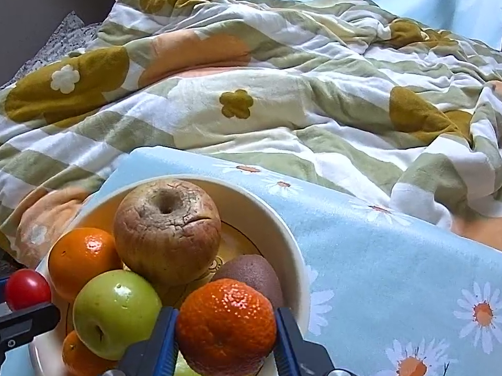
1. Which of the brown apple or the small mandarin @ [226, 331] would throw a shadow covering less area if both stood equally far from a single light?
the small mandarin
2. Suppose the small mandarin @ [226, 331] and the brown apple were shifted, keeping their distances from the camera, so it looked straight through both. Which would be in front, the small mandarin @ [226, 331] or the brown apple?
the small mandarin
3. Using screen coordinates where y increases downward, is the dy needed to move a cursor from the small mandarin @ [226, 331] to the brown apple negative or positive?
negative
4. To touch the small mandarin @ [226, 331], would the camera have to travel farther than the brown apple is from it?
no
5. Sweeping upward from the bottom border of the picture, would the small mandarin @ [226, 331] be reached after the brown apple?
no
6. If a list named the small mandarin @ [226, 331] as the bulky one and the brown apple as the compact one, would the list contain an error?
yes
